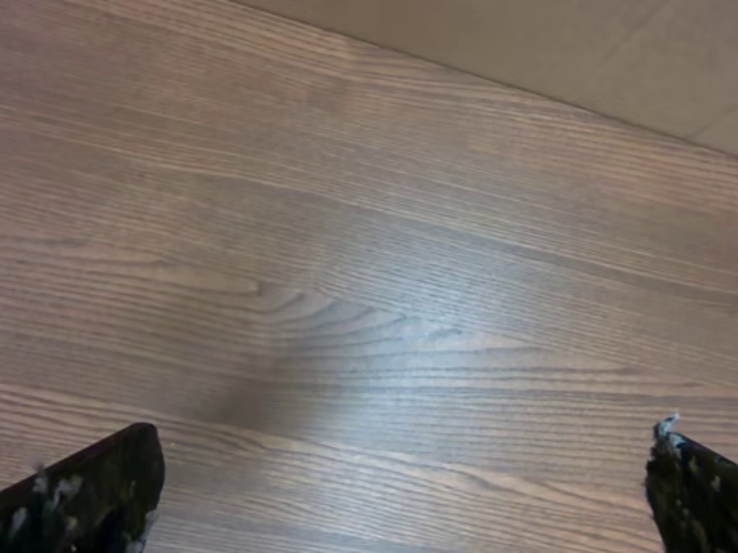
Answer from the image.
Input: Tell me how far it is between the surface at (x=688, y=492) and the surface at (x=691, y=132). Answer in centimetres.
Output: 54.9 cm
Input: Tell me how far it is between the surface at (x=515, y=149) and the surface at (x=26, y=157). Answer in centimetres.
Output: 44.0 cm
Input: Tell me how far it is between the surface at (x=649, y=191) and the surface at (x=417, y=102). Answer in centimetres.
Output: 26.1 cm
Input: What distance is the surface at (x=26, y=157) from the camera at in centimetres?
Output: 44.4 cm
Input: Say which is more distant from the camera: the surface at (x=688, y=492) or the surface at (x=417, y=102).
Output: the surface at (x=417, y=102)
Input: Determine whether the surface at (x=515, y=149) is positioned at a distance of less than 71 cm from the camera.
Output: yes
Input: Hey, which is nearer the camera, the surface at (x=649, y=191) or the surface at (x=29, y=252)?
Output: the surface at (x=29, y=252)
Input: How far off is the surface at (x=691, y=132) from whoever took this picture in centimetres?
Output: 50.3 cm
